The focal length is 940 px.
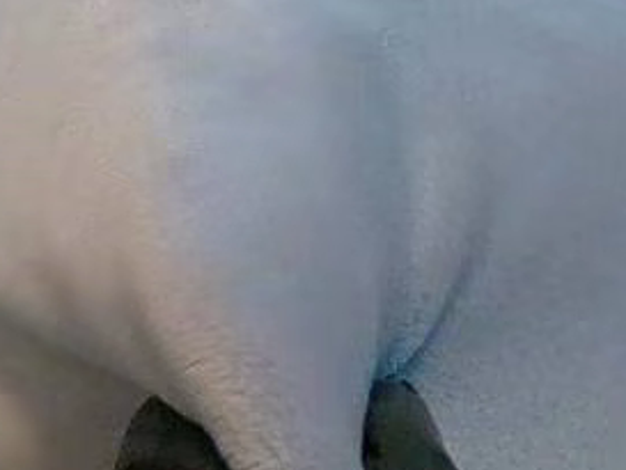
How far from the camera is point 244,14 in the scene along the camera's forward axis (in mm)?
107

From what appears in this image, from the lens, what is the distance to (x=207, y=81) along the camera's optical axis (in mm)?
94

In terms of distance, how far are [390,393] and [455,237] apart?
3.6 centimetres

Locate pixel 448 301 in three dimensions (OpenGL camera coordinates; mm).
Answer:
(15, -8, -108)

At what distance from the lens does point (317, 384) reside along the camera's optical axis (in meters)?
0.070

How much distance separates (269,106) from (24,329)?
0.039 meters

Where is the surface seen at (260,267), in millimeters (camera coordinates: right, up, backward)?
(-4, -3, -75)

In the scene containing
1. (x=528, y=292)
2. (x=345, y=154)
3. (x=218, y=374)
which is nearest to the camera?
(x=218, y=374)

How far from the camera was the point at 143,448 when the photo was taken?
7.0 cm

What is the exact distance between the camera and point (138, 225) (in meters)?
0.078

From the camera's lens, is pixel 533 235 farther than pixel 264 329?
Yes

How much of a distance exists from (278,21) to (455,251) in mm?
32

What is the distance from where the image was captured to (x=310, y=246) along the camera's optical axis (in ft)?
0.264

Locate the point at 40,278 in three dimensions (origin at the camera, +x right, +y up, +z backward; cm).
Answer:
(-2.7, -0.4, -9.3)

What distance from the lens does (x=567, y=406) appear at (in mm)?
117

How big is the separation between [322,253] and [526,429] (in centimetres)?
4.3

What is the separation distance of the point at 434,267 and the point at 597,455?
0.032 m

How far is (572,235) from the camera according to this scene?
0.128 m

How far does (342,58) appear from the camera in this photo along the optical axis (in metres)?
0.108

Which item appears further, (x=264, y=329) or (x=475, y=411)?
(x=475, y=411)

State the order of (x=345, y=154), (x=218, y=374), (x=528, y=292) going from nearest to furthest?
1. (x=218, y=374)
2. (x=345, y=154)
3. (x=528, y=292)

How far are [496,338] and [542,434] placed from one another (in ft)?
0.041

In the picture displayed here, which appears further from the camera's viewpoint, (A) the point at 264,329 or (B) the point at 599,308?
(B) the point at 599,308
